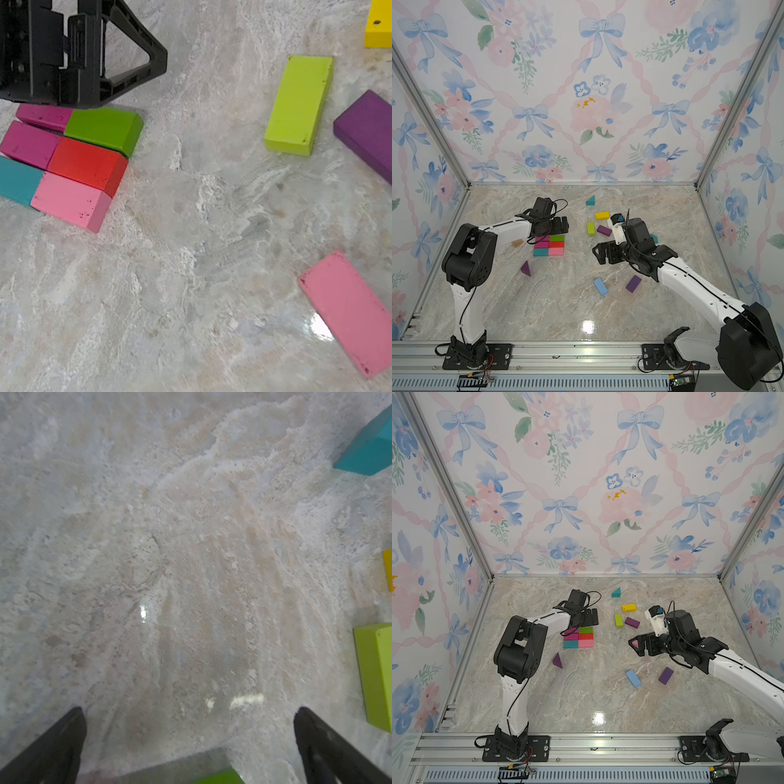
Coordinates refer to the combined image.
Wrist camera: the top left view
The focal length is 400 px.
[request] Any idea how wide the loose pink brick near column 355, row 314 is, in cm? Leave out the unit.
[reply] 3
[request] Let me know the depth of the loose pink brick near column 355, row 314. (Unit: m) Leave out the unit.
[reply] 0.21
